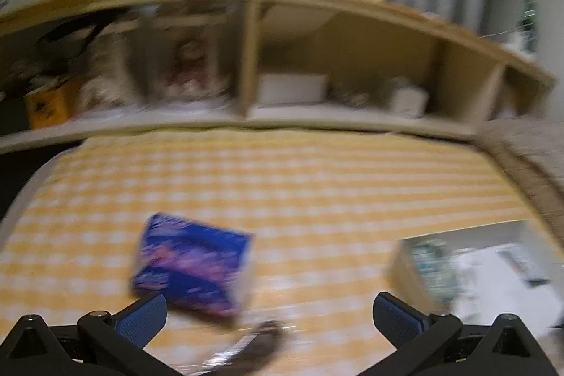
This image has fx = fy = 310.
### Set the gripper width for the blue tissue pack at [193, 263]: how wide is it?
11.9 cm

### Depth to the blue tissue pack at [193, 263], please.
29.2 cm

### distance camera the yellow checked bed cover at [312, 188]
48.8 cm

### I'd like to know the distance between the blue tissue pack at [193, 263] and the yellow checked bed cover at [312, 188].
25.7 cm

